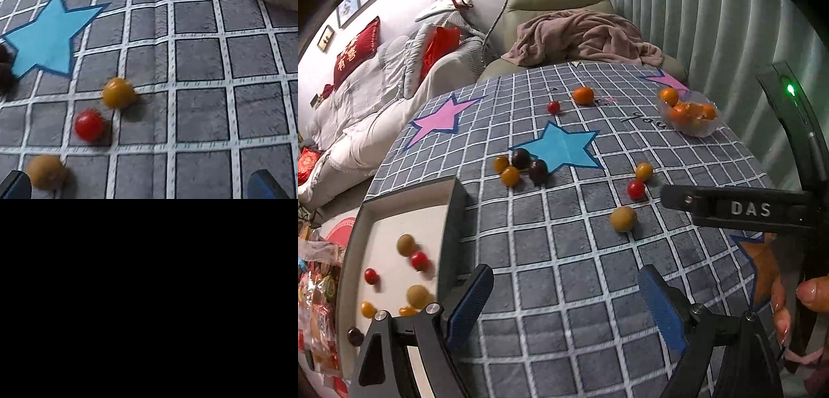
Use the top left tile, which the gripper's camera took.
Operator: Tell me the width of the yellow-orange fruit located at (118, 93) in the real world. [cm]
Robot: around 2.1 centimeters
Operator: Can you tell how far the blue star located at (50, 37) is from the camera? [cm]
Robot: around 23.8 centimeters
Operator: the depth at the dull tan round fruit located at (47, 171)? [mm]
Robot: around 153 millimeters
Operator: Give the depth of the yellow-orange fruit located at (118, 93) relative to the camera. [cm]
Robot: around 16.8 centimeters
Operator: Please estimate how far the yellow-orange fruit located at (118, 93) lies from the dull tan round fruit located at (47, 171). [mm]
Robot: around 69 millimeters
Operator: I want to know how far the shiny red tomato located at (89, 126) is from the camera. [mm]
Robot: around 165 millimeters
